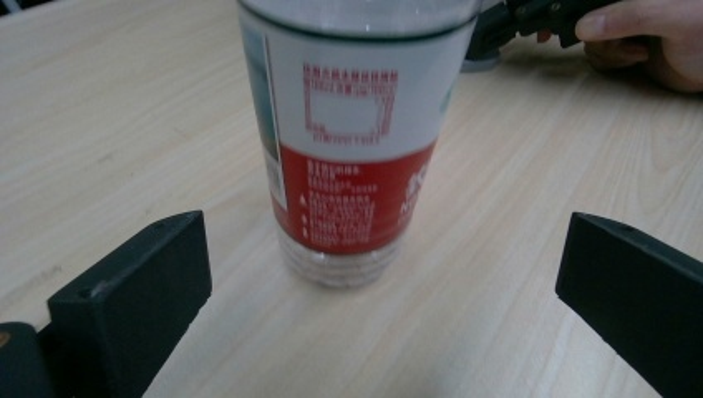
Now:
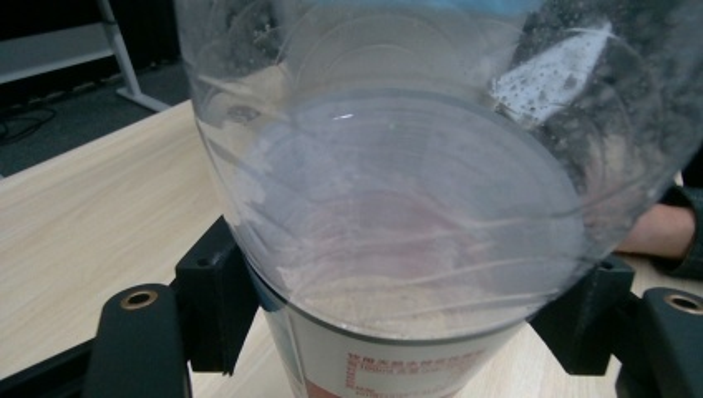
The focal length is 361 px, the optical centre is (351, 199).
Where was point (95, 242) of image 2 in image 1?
[142, 50]
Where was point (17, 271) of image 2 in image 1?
[75, 64]
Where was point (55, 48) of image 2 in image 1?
out of view
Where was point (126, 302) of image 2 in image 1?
on the gripper
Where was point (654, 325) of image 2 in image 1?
on the gripper
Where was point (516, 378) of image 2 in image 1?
[547, 183]
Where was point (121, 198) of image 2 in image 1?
[167, 18]
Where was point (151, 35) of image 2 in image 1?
out of view
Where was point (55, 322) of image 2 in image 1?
[108, 101]
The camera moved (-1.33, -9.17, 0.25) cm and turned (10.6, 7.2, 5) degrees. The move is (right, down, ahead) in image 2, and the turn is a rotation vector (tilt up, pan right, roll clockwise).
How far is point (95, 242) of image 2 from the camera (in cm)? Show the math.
In image 1: (142, 50)
Lens distortion: small
With the camera's turn undone = (142, 50) rotated by (-10.6, -7.2, -5) degrees = (80, 135)
Shift in y = 135 - 242 = -107 px
Pixels from centre = 135 - 199 = -64 px
Depth = (focal length · move down - pixels from centre · move ahead) / shift = (361 · (-9.17) - (-64) · 0.25) / (-107) = (-3310.37 - (-16)) / (-107) = -3294.37 / (-107) = 30.8 cm
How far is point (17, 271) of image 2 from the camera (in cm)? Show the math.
In image 1: (75, 64)
Lens distortion: small
With the camera's turn undone = (75, 64) rotated by (-10.6, -7.2, -5) degrees = (2, 153)
Shift in y = 153 - 271 = -118 px
Pixels from centre = 153 - 199 = -46 px
Depth = (focal length · move down - pixels from centre · move ahead) / shift = (361 · (-9.17) - (-46) · 0.25) / (-118) = (-3310.37 - (-11.5)) / (-118) = -3298.87 / (-118) = 28.0 cm
